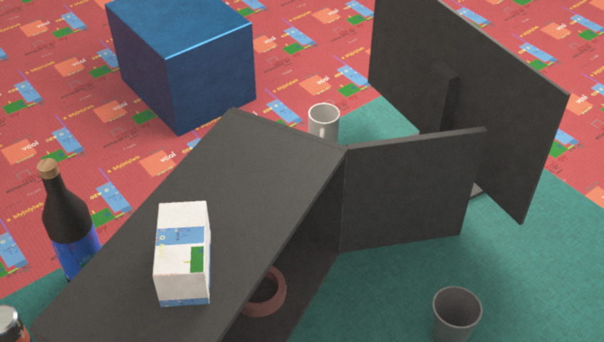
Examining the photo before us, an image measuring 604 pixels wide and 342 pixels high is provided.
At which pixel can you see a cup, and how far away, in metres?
(454,313), 1.175 metres

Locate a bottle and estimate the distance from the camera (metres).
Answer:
(67, 221), 1.104 metres

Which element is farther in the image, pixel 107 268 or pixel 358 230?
pixel 358 230

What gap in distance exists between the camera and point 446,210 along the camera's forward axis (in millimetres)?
1274

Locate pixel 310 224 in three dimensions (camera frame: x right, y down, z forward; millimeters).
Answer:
(17, 103, 1280)

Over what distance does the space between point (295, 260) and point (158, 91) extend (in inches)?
55.92

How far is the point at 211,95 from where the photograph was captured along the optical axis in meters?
2.551

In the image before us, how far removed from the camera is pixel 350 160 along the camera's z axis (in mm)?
1127

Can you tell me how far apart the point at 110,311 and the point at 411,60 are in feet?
2.616

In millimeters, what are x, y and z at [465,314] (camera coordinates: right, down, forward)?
(283, 249, 1161)

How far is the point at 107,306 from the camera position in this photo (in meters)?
0.892

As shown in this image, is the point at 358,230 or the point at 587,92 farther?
the point at 587,92

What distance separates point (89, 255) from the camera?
46.25 inches

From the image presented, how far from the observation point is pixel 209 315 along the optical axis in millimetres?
883

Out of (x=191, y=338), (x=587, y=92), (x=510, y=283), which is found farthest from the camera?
(x=587, y=92)

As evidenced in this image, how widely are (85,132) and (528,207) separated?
6.106 ft

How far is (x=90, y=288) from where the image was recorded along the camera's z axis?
0.912 m

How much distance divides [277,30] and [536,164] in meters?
2.092

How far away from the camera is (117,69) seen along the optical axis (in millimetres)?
2873
